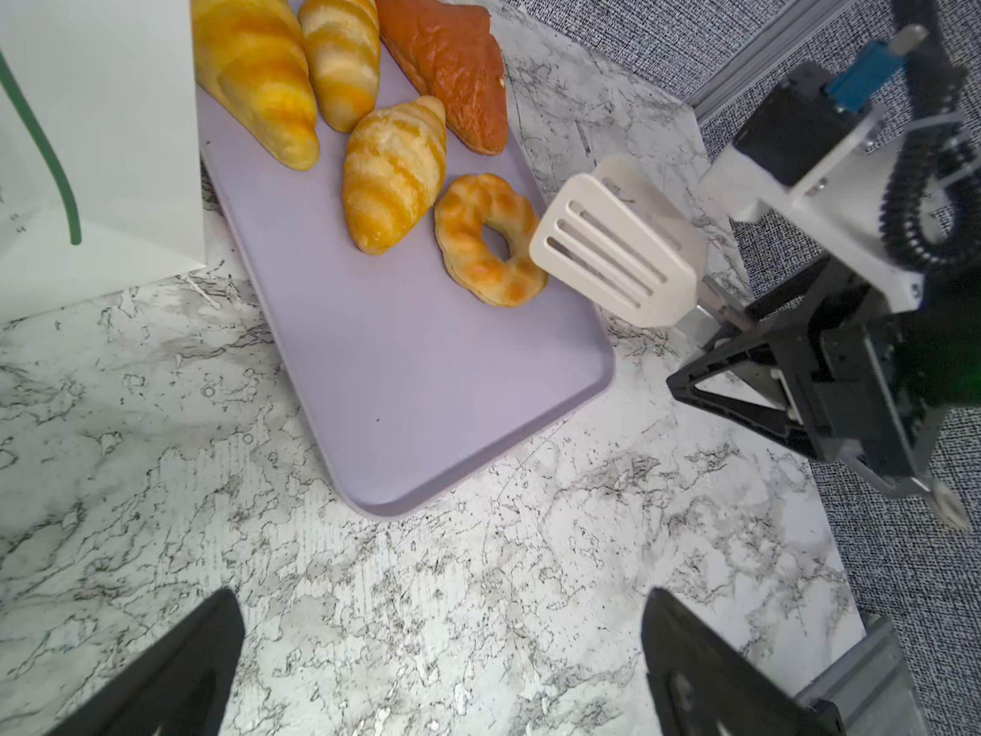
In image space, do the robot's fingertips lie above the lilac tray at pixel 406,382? no
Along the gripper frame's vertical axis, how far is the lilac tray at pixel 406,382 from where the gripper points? down: 3.7 cm
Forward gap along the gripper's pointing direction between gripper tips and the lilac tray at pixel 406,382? 18.1 cm
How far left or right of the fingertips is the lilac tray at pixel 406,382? left: 1.8 cm
